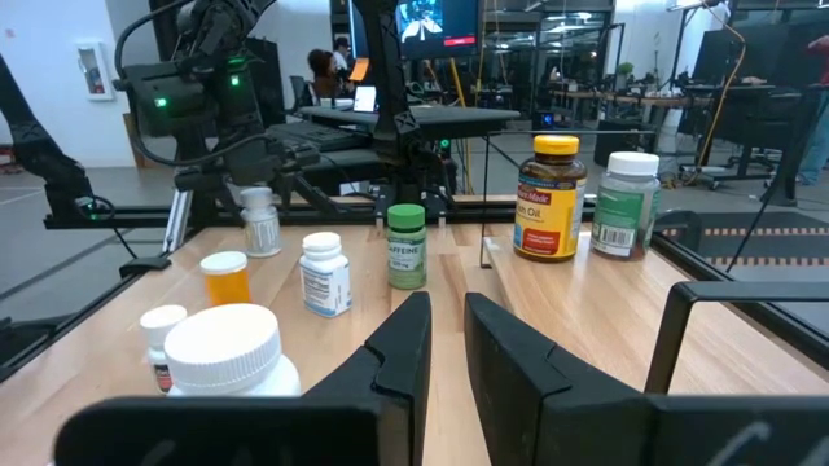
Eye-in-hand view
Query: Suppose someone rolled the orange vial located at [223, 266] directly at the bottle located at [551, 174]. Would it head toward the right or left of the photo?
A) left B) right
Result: B) right
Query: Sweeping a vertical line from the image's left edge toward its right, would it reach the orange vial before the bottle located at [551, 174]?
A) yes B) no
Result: A) yes
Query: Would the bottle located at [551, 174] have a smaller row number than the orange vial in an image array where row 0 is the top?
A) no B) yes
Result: B) yes
